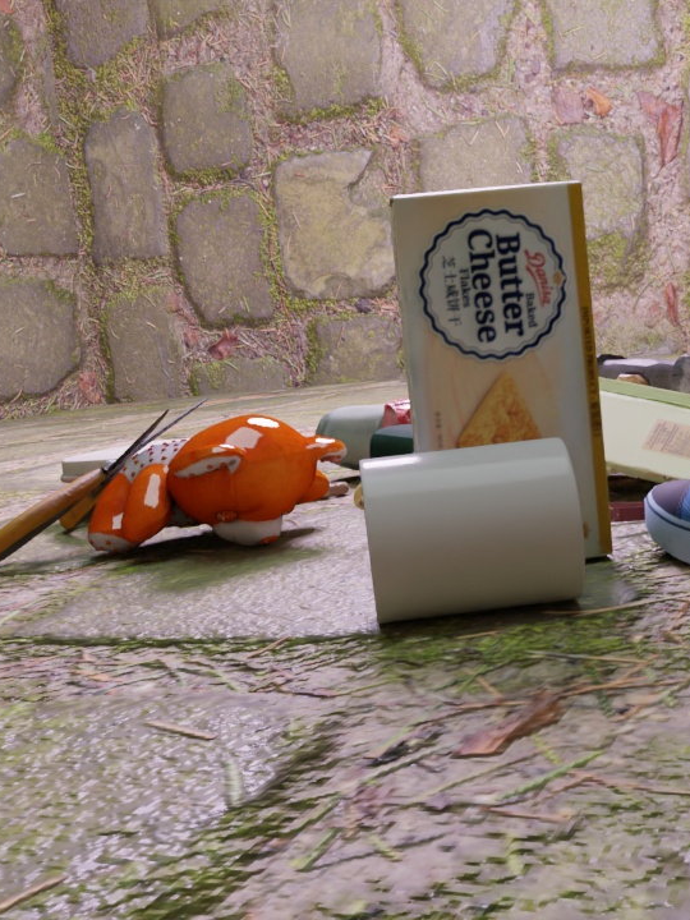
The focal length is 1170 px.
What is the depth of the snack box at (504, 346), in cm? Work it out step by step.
Opposite edges: (554, 182), (587, 560)
Real size ≈ 21.1 cm
Size in pixels = √((587 - 554)² + (560 - 182)²) = 379 px
Depth = focal length · real size / size in pixels = 1170 · 21.1 / 379 = 65.1 cm
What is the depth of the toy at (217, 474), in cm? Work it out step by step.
Opposite edges: (94, 505), (329, 492)
Real size ≈ 16.7 cm
Size in pixels = √((329 - 94)² + (505 - 492)²) = 235 px
Depth = focal length · real size / size in pixels = 1170 · 16.7 / 235 = 83.1 cm
